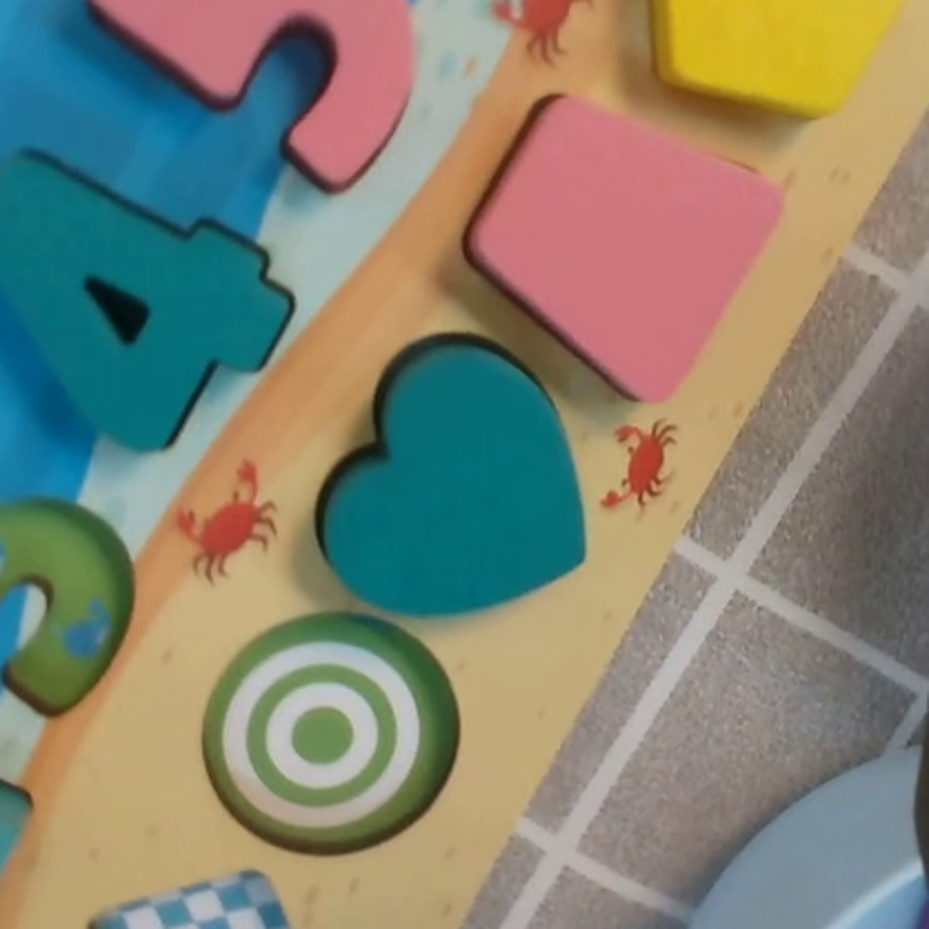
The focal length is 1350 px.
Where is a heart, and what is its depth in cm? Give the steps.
Location: (452, 516)
Endpoints: (403, 352), (477, 610)
Span in the image = √((477 − 403)² + (610 − 352)²) = 268 px
Real span ≈ 3.6 cm
Distance = focal length × real span ÷ span in the image = 1350 × 3.6 ÷ 268 = 18.1 cm
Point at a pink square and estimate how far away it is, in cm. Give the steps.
Location: (614, 227)
Endpoints: (503, 174), (726, 303)
Span in the image = √((726 − 503)² + (303 − 174)²) = 258 px
Real span ≈ 3.3 cm
Distance = focal length × real span ÷ span in the image = 1350 × 3.3 ÷ 258 = 17.3 cm
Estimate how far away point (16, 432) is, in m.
0.171
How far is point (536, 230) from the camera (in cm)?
16.9
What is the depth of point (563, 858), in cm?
19.8
